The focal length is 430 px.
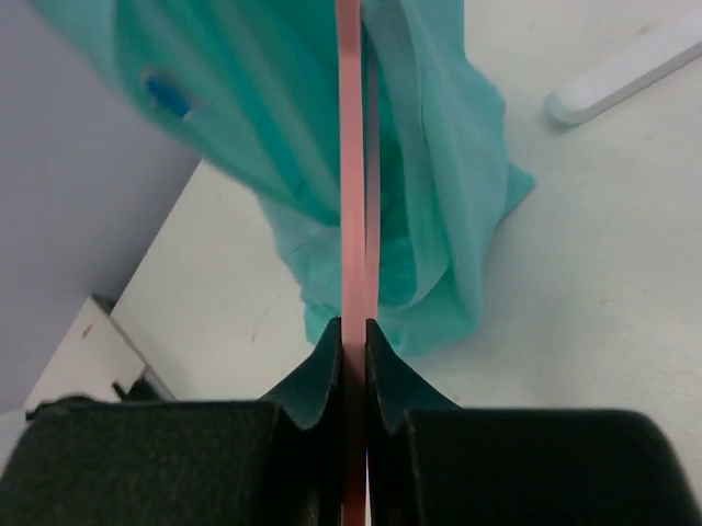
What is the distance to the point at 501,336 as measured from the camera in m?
0.347

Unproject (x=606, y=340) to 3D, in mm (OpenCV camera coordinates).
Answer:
(179, 51, 310)

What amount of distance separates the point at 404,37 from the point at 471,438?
0.490 ft

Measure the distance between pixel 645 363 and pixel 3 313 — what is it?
72.8 centimetres

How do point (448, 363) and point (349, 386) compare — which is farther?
point (448, 363)

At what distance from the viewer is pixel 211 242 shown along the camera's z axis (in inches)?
22.02

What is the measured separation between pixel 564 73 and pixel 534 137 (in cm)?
6.7

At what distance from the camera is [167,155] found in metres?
0.636

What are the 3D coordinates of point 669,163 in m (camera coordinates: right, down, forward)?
(0.236, -0.081, 0.325)

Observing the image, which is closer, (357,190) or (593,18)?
(357,190)

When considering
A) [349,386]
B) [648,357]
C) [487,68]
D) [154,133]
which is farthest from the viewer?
[154,133]

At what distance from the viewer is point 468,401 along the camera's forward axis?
1.128 ft

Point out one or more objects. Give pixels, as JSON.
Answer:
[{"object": "shirt", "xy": [439, 164]}]

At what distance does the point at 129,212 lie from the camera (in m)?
0.633

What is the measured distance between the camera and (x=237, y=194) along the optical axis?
56.4 centimetres

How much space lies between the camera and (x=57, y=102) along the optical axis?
1.695 ft

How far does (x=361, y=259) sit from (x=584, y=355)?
0.854ft

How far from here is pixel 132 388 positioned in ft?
1.724
